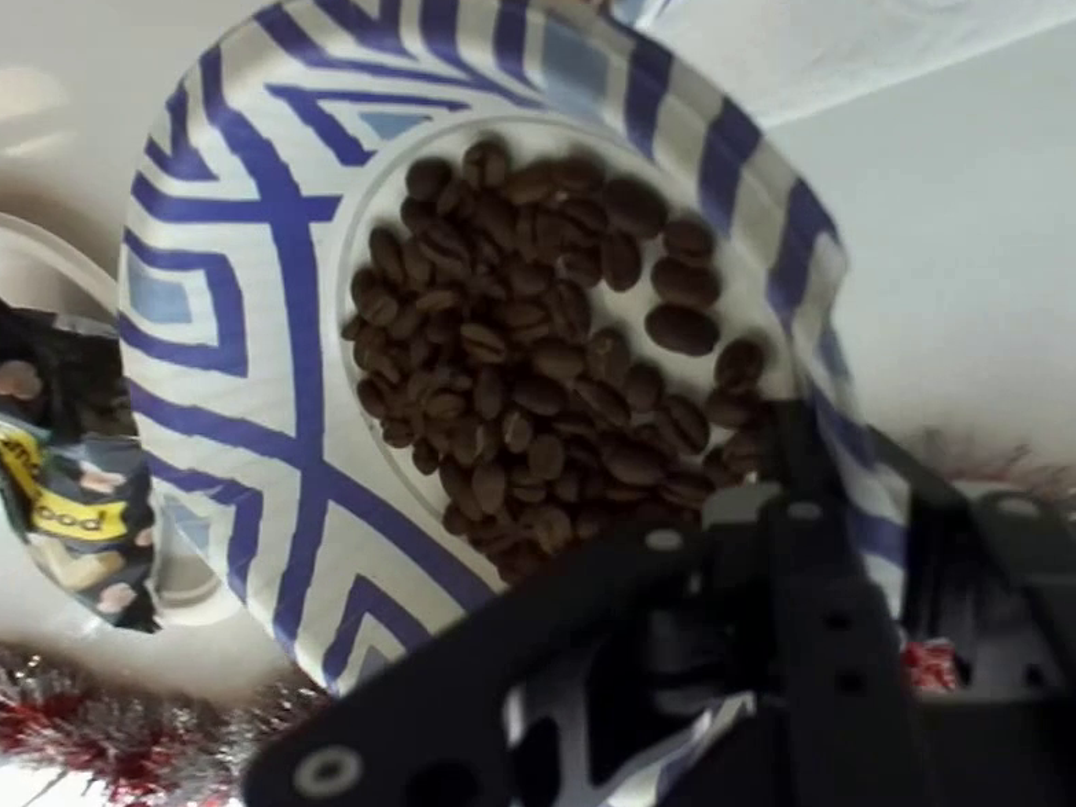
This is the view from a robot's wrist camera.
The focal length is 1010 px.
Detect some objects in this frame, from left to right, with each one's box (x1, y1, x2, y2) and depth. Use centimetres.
1. brown coffee bean: [405, 158, 453, 202], 18.6 cm
2. brown coffee bean: [460, 322, 510, 364], 19.3 cm
3. brown coffee bean: [462, 137, 510, 190], 18.2 cm
4. brown coffee bean: [502, 408, 535, 454], 19.4 cm
5. brown coffee bean: [526, 433, 566, 481], 19.4 cm
6. brown coffee bean: [530, 338, 584, 384], 18.9 cm
7. brown coffee bean: [559, 249, 602, 289], 18.0 cm
8. brown coffee bean: [574, 378, 631, 428], 18.7 cm
9. brown coffee bean: [599, 232, 642, 293], 17.7 cm
10. brown coffee bean: [602, 176, 666, 241], 17.2 cm
11. brown coffee bean: [603, 440, 665, 487], 18.8 cm
12. brown coffee bean: [645, 304, 720, 356], 17.6 cm
13. brown coffee bean: [650, 256, 721, 309], 17.3 cm
14. brown coffee bean: [654, 395, 709, 456], 18.3 cm
15. brown coffee bean: [661, 216, 715, 265], 17.1 cm

